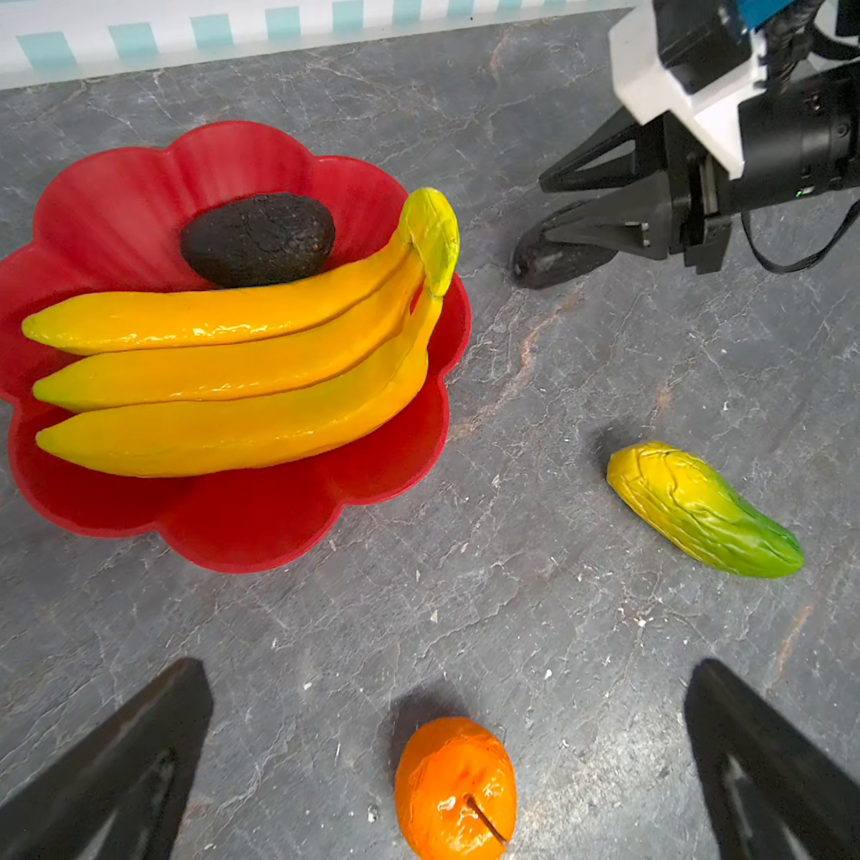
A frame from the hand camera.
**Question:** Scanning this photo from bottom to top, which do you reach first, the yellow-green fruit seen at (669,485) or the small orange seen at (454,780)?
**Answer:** the small orange

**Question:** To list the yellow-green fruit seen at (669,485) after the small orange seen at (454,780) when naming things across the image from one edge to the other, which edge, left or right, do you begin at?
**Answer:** left

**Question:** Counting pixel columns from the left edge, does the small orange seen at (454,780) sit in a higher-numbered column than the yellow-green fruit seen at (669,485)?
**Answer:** no

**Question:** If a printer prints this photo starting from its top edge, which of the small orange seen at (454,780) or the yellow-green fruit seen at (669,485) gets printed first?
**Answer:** the yellow-green fruit

